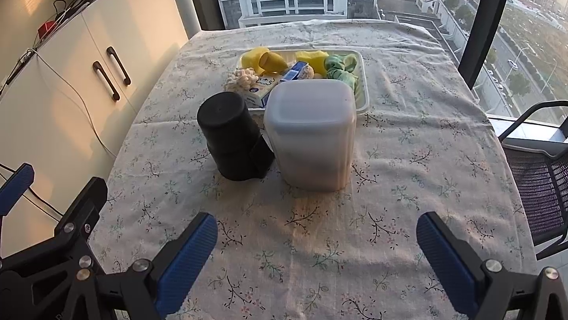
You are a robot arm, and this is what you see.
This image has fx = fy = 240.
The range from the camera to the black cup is 12 in.
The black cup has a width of 3 in.
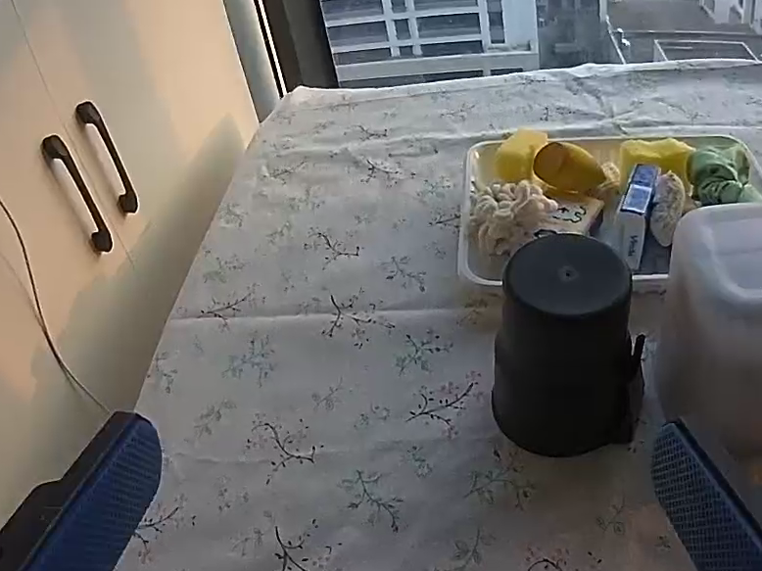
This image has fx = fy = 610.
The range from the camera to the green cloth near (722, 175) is 18 in.
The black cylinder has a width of 3 in.
